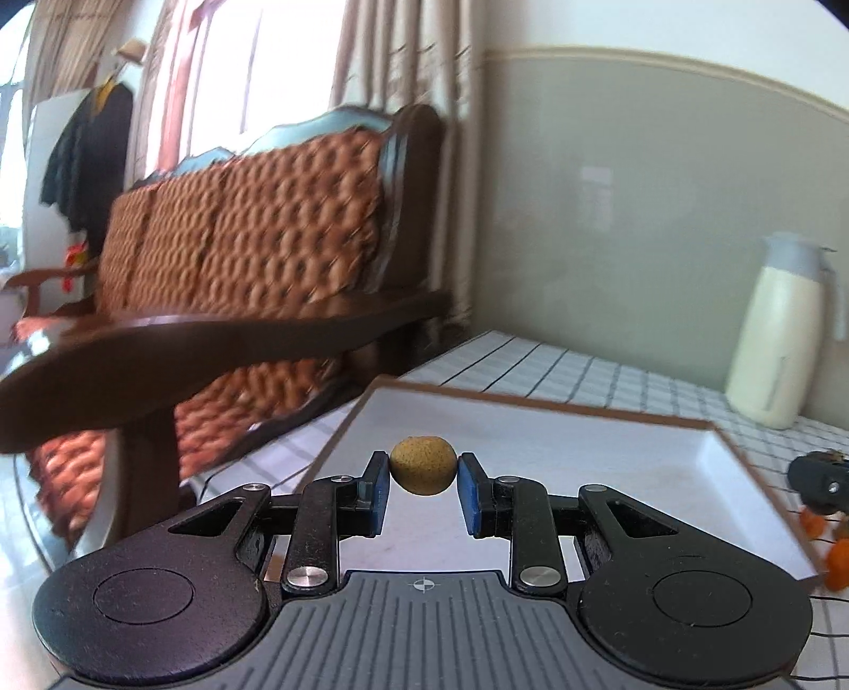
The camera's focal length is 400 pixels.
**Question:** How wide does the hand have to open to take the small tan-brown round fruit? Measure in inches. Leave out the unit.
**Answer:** 0.9

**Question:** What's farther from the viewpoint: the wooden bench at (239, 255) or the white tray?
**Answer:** wooden bench

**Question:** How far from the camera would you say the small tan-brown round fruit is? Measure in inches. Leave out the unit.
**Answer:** 5.1

